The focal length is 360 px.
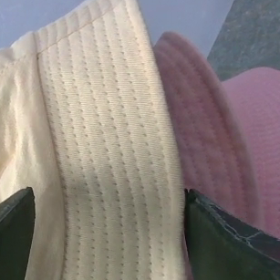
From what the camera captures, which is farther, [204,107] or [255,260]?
[204,107]

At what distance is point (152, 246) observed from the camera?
0.442ft

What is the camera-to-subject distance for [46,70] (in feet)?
0.532

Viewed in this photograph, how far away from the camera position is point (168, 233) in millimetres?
133

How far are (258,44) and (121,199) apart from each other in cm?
42.0

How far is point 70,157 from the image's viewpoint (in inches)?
5.96

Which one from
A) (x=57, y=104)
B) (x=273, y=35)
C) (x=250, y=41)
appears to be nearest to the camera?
(x=57, y=104)

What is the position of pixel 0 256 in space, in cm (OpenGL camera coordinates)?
(-4.0, -3.3, -9.7)

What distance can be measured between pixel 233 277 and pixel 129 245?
2.14 inches

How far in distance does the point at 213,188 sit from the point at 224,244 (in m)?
0.071

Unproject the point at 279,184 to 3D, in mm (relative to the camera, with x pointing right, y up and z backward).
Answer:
(67, -22, -176)

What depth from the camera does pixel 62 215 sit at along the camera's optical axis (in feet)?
0.497

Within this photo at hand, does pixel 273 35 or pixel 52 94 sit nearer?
pixel 52 94

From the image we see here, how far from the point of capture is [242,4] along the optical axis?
0.570m

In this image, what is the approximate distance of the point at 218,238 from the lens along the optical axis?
10.1 centimetres

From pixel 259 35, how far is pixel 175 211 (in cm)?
42.6

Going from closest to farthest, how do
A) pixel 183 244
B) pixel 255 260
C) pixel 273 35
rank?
pixel 255 260 → pixel 183 244 → pixel 273 35

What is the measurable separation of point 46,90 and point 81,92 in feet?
0.063

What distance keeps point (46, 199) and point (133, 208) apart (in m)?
0.041

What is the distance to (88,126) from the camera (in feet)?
0.484

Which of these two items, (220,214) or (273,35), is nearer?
(220,214)

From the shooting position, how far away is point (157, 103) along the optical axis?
0.134 m

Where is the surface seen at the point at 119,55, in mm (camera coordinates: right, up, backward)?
(-9, 33, -143)
